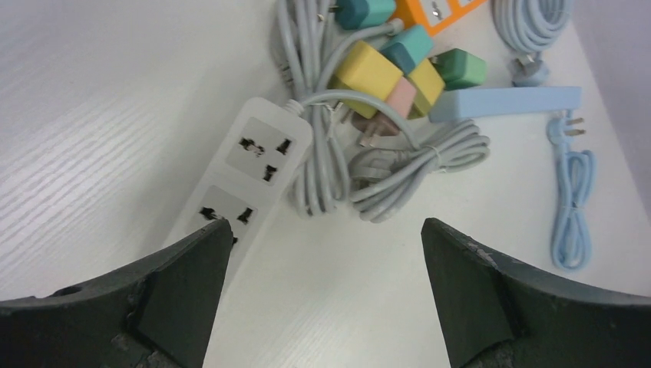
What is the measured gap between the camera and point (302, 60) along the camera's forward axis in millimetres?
248

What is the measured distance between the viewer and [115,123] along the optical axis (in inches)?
8.22

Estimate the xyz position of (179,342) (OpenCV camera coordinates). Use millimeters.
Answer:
(-45, 47, 97)

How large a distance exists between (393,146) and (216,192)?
0.17 m

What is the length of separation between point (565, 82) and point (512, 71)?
0.428ft

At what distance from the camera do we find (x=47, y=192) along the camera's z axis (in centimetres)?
19.4

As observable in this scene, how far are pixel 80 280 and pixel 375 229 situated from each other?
8.93 inches

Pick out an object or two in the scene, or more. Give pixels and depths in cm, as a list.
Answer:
- white socket strip [250, 172]: 20.4 cm
- loose pronged plug [375, 134]: 28.3 cm

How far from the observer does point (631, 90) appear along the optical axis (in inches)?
20.18

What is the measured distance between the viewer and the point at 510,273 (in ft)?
0.28

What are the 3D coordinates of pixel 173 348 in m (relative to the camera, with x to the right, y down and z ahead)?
(-0.045, 0.047, 0.094)

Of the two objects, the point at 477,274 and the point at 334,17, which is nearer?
the point at 477,274

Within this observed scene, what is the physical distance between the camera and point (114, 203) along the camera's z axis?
0.21 m

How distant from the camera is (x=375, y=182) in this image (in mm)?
281

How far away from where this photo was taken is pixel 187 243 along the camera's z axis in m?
0.11

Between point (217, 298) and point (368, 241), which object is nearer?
point (217, 298)

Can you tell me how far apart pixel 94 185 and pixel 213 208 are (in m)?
0.08

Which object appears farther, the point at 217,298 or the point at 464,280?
the point at 217,298
